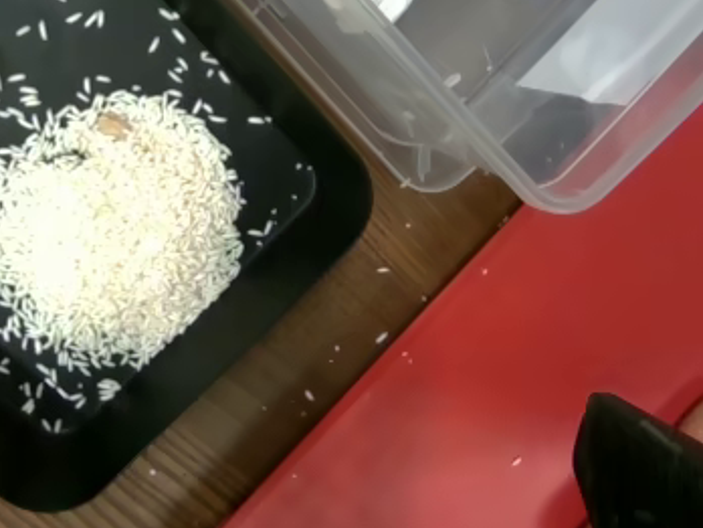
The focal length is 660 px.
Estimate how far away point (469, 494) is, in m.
0.342
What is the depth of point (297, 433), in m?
0.315
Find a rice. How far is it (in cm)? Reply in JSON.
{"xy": [112, 225], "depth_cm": 27.1}
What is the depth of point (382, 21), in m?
0.175
